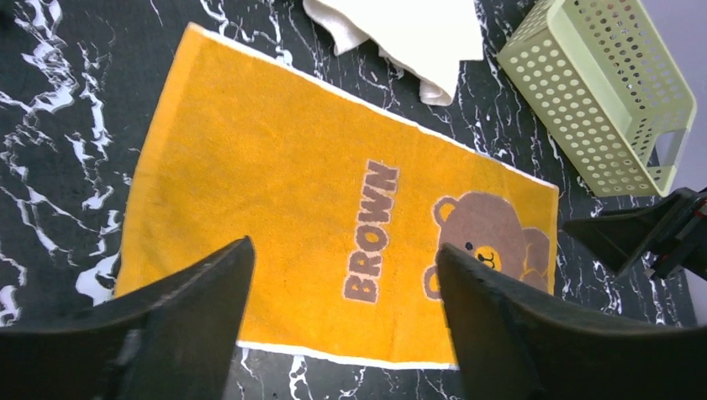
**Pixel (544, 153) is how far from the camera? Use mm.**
507 millimeters

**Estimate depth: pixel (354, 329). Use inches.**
13.4 inches

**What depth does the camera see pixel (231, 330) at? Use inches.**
4.8 inches

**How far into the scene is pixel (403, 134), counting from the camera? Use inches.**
15.5 inches

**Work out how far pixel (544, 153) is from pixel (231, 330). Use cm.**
50.4 centimeters

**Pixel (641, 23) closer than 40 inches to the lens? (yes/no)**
yes

